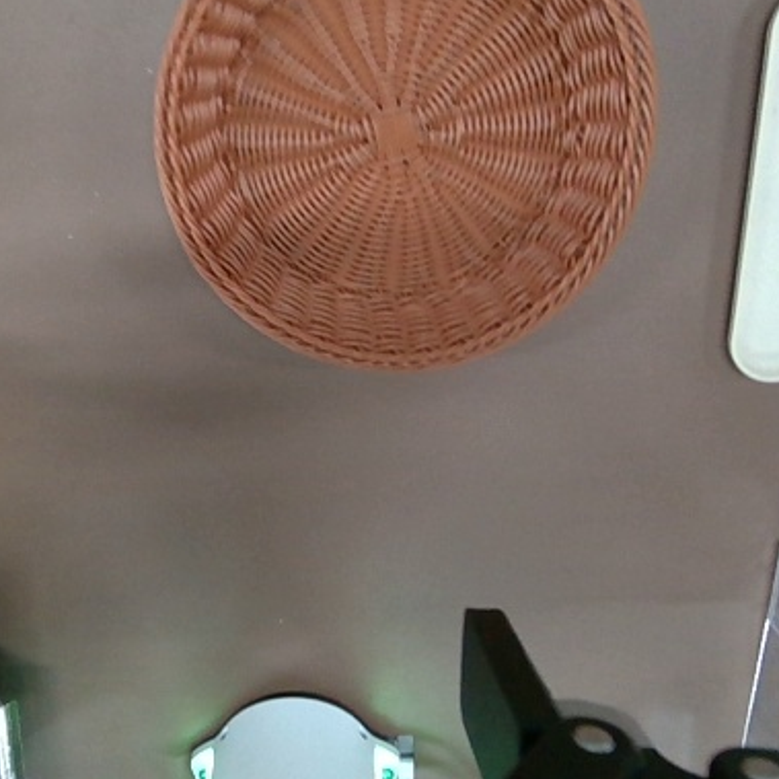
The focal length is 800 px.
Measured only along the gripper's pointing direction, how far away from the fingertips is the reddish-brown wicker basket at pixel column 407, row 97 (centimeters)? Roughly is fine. 37 centimeters or so.
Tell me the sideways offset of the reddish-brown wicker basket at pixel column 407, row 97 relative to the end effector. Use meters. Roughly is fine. 0.09 meters right to line up with the reddish-brown wicker basket at pixel column 407, row 97.
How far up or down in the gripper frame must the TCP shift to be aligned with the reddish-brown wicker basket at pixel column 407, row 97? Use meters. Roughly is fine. For the arm to point straight at the reddish-brown wicker basket at pixel column 407, row 97, its up/down shift in the gripper's own frame is 0.16 meters up.
